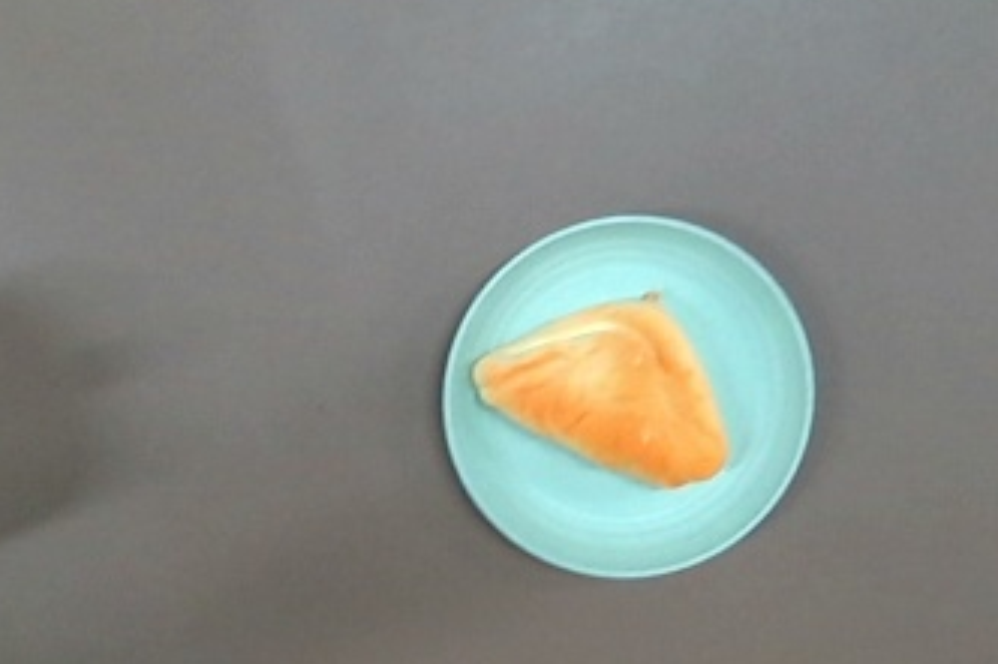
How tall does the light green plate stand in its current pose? Roughly 16 mm.
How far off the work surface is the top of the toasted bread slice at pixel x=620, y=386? Roughly 42 mm.
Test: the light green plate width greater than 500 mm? No.
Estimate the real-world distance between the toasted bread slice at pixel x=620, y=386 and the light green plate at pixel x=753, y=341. Roughly 82 mm.
